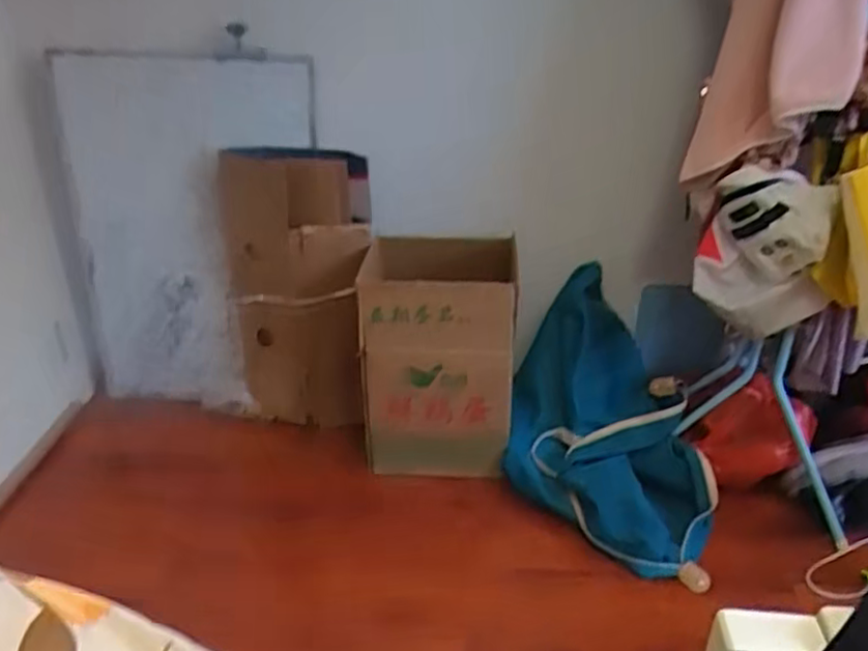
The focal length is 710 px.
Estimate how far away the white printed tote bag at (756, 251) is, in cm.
132.0
